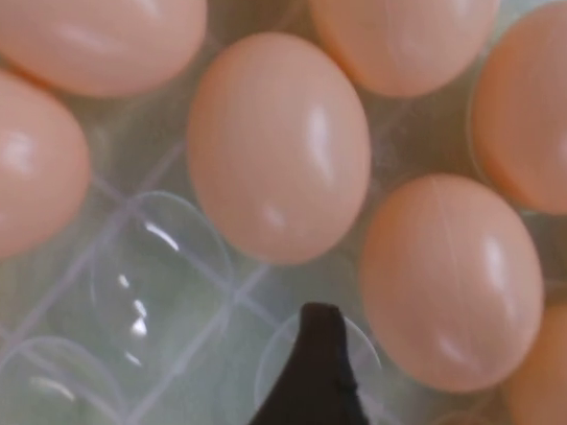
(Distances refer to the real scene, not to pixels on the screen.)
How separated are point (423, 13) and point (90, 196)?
10.2 cm

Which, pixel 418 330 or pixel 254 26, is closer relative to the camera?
pixel 418 330

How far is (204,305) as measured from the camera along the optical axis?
19.0cm

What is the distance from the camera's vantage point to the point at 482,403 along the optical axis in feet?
0.657

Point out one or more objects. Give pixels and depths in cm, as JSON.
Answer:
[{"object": "egg", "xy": [450, 281], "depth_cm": 15.0}]

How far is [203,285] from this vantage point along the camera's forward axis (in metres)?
0.189

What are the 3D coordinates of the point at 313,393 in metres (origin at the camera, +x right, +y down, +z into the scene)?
(0.004, 0.024, 0.083)

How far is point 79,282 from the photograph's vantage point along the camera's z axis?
0.184 m

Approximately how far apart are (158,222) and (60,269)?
3.1 centimetres

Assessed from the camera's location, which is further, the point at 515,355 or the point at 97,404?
the point at 97,404

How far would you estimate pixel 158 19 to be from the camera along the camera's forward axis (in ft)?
0.458

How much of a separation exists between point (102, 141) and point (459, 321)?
0.107 meters

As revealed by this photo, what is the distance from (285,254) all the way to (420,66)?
0.054 m

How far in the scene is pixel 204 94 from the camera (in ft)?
0.507

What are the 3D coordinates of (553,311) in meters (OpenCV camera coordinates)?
(0.074, 0.027, 0.177)

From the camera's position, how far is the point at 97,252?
18.4 centimetres

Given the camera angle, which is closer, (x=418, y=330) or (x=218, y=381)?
(x=418, y=330)

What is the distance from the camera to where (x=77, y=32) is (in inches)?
5.38
